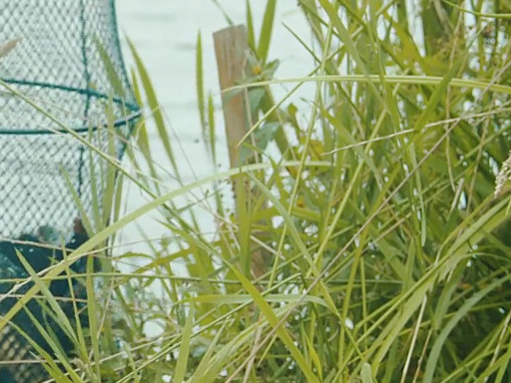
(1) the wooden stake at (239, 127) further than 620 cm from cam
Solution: No.
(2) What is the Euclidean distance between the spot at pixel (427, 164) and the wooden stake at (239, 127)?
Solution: I'd say 68 cm.
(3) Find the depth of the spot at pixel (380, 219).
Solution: Roughly 237 cm from the viewpoint.
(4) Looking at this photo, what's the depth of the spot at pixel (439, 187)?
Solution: Its depth is about 233 cm.
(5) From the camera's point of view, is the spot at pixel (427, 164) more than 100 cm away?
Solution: Yes.
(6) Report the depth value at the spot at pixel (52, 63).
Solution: About 356 cm.
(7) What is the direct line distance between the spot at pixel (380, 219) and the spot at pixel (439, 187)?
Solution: They're about 7 cm apart.
